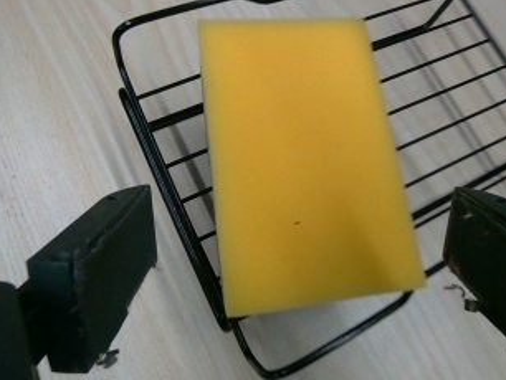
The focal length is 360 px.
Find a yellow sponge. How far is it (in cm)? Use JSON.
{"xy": [316, 237], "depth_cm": 11.7}
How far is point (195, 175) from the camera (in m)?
0.189
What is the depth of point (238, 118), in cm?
12.6
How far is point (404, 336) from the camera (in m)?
0.180
